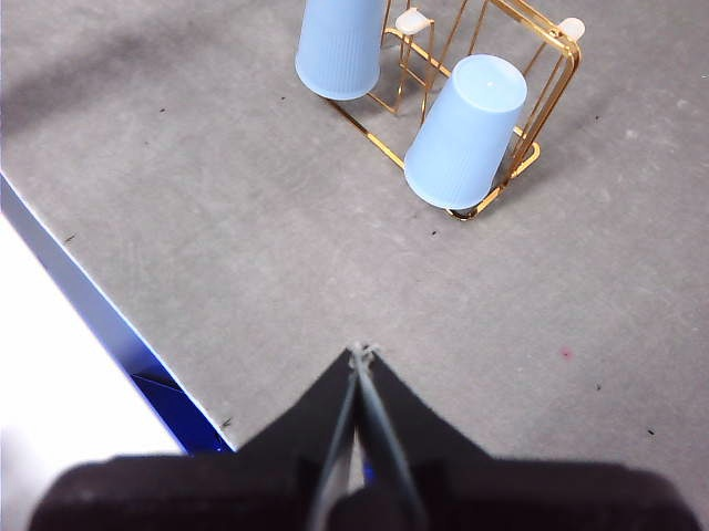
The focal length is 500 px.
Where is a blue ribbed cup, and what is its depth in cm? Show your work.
Location: (340, 32)
Opposite edges: (299, 45), (378, 51)
Size in the image = √((378 − 299)² + (51 − 45)²) = 79 px
Physical size ≈ 7.1 cm
Depth = focal length × physical size / size in the image = 500 × 7.1 / 79 = 44.9 cm
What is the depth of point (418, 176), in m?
0.428
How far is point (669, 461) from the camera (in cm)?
41.0
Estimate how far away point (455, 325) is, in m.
0.441
